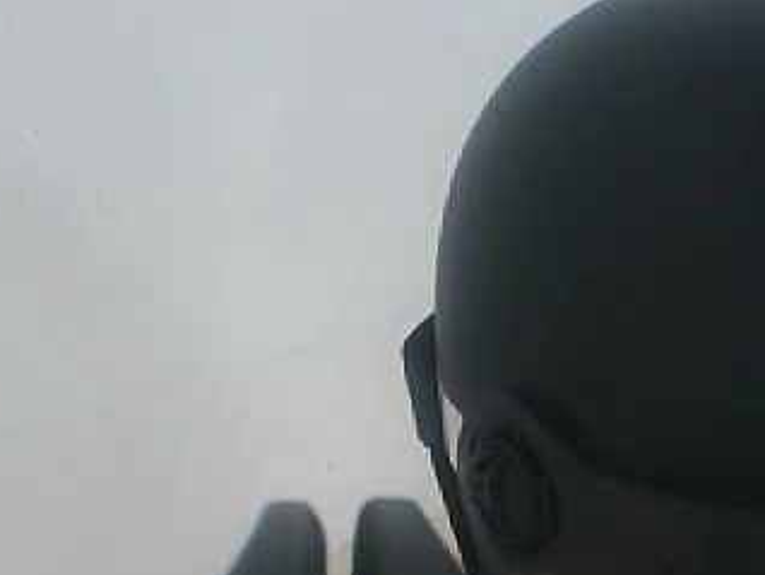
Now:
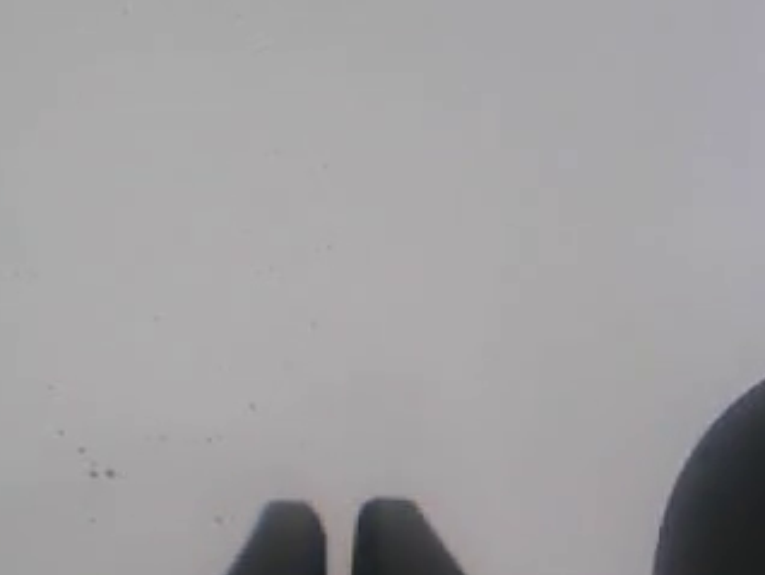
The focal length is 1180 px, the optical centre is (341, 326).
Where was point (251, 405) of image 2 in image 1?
out of view
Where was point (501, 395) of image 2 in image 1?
[265, 63]
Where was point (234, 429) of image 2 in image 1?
out of view
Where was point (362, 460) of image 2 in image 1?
[109, 142]
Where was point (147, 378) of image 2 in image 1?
out of view
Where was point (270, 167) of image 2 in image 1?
out of view
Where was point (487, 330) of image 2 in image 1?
out of view
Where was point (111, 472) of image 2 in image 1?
out of view
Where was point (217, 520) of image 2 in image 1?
out of view
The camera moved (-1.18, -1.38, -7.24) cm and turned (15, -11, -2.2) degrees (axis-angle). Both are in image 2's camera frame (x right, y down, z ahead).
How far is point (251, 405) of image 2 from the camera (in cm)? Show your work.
Same point in image 1: out of view, so can't triangulate
Estimated depth ≈ 70.8 cm
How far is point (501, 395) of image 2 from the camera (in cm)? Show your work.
Same point in image 1: (265, 63)
Lens distortion: small
With the camera's turn undone = (265, 63) rotated by (-15, 11, 2.2) degrees = (497, 378)
Shift in y = 378 - 395 = -17 px
Pixels from centre = 378 - 326 = 52 px
Depth = (focal length * move down - pixels from centre * move ahead) / shift = (1180 * (-1.38) - 52 * (-7.24)) / (-17) = (-1628.4 - (-376.48)) / (-17) = -1251.92 / (-17) = 73.6 cm
